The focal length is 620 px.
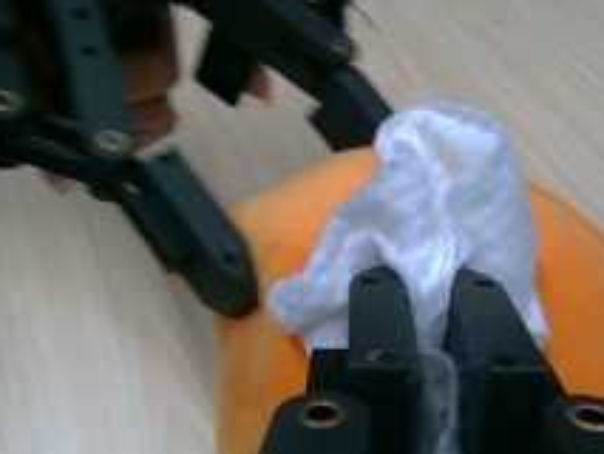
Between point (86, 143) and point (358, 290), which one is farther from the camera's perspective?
point (86, 143)

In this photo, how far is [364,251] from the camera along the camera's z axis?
0.348 feet

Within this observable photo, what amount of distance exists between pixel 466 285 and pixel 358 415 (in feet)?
0.12

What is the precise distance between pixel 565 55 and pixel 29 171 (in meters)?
0.32

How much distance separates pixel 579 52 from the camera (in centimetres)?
38.4

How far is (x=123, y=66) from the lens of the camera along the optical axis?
7.74 inches

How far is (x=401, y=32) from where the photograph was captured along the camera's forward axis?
39.8 centimetres

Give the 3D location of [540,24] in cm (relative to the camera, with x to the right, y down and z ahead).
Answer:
(15.9, -13.5, 40.7)

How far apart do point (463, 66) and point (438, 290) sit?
0.31m

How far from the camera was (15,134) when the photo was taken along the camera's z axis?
14.0 centimetres

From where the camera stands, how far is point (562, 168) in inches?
12.40

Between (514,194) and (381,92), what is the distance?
250mm

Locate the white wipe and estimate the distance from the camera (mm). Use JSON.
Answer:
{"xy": [426, 234], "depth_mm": 106}

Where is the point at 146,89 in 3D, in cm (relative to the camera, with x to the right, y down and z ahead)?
(-4.9, -4.3, 20.4)

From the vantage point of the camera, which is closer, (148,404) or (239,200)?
(148,404)

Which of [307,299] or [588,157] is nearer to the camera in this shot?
[307,299]

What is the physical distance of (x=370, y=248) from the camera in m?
0.11

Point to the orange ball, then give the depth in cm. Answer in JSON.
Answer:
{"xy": [582, 305], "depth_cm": 12.1}

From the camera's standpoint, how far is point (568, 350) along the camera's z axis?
116 mm
